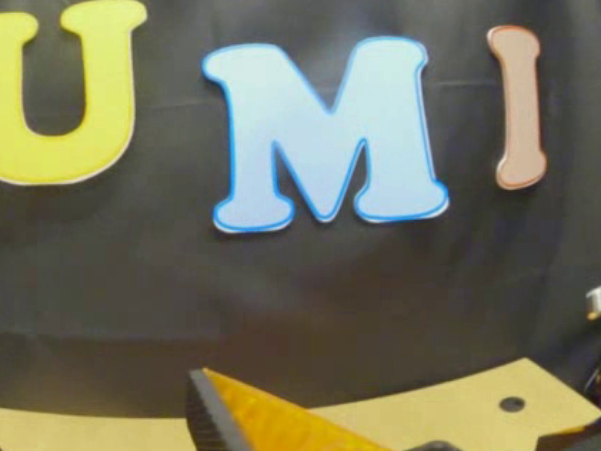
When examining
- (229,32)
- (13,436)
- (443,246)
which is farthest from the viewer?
(443,246)

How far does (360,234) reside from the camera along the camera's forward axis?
81.5cm

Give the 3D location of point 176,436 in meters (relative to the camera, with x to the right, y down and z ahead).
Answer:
(-0.173, 0.423, 0.715)

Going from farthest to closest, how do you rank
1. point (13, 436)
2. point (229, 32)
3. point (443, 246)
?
point (443, 246) > point (229, 32) > point (13, 436)

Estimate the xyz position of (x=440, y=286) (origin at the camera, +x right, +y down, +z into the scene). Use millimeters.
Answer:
(287, 134, 873)

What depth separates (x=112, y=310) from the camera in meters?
0.726

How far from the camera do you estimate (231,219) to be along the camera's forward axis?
29.92 inches

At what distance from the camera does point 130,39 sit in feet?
2.378

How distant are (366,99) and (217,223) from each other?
0.365 metres

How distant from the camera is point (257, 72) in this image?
0.761m

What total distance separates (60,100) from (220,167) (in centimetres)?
32.6

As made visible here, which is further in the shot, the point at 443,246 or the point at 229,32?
the point at 443,246

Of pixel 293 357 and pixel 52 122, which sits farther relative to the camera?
pixel 293 357

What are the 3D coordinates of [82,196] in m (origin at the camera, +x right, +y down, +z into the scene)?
(-0.363, -0.053, 0.698)

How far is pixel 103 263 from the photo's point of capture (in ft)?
2.343

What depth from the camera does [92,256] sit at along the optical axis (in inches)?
27.89

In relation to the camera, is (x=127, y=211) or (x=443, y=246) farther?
(x=443, y=246)

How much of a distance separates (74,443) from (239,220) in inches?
20.33

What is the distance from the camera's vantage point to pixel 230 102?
0.755m

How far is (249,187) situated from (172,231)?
0.505 ft

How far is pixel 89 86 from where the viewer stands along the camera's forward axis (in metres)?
0.702

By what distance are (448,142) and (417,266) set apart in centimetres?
26.1

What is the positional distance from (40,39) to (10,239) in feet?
1.462
